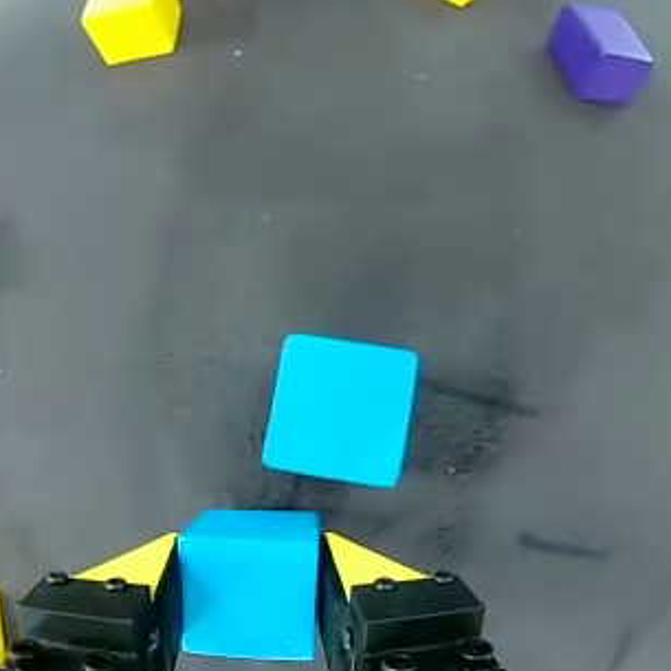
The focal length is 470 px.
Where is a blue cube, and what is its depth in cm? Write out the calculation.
Location: (344, 397)
Edges: (329, 479), (353, 342)
Span in pixels = √((353 − 329)² + (479 − 342)²) = 139 px
Real span ≈ 3.0 cm
Depth = focal length × real span ÷ span in pixels = 470 × 3.0 ÷ 139 = 10.1 cm
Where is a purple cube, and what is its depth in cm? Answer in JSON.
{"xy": [601, 58], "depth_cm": 10.5}
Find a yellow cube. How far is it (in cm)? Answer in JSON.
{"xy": [133, 7], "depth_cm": 12.9}
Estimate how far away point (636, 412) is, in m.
0.113
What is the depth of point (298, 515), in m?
0.111
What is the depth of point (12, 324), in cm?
14.7
